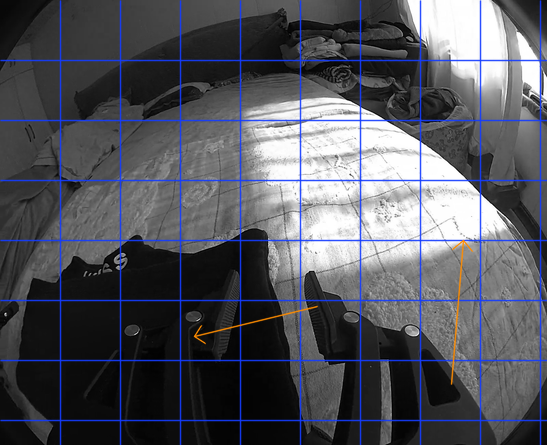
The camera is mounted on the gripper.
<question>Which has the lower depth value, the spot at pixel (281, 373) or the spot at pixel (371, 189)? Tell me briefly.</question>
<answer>The spot at pixel (281, 373).</answer>
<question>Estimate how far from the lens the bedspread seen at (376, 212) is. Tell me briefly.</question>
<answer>The bedspread seen at (376, 212) sits about 20.3 cm away.</answer>
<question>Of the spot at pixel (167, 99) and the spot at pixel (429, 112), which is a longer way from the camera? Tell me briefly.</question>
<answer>The spot at pixel (167, 99), I'd say.</answer>
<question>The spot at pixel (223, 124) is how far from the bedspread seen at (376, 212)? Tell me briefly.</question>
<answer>Looks like 47.2 cm.</answer>
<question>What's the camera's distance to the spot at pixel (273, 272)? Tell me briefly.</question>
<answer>The camera is 17.5 cm from the spot at pixel (273, 272).</answer>
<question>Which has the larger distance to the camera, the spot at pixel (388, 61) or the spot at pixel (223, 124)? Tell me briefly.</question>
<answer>The spot at pixel (388, 61) is deeper.</answer>
